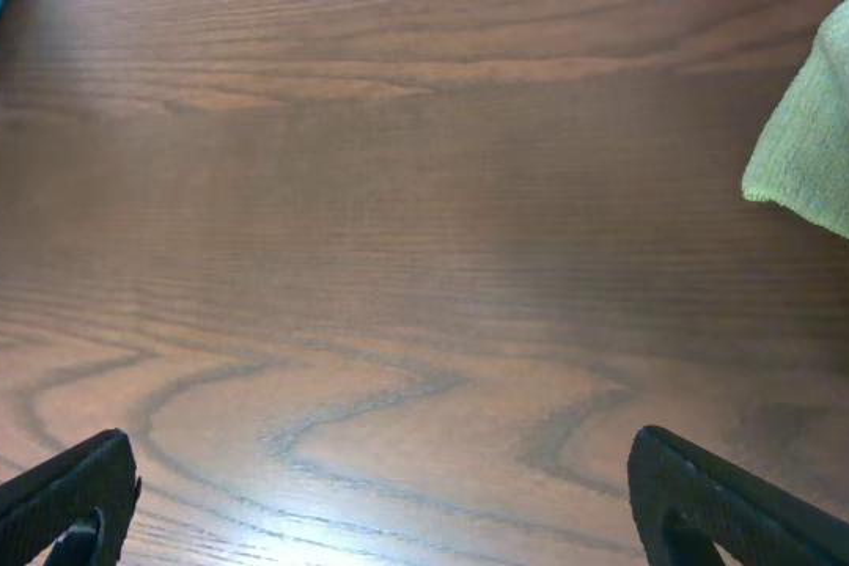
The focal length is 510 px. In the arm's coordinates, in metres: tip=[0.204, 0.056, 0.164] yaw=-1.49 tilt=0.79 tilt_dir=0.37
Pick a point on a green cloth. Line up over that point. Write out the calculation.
Green cloth: pixel (813, 167)
Going straight down, the gripper lands at: (471, 459)
Error right in the image ≈ 0.168 m
Error up in the image ≈ 0.132 m
Image right, in the arm's axes = (cos(yaw), sin(yaw)) = (cos(-1.49), sin(-1.49)) = (0.081, -0.997)
Image up, in the arm's axes = (-sin(yaw), cos(yaw)) = (0.997, 0.081)
Move = error right × image right + error up × image up = 0.168 × (0.081, -0.997) + 0.132 × (0.997, 0.081) = (0.145, -0.157) m
New position = tip + move = (0.204, 0.056) + (0.145, -0.157) = (0.349, -0.101) m
Length of the move = √(0.145² + (-0.157)²) = 0.214 m
Lined up before moving (within 0.02 m)? 0.214 ≥ 0.02, so no
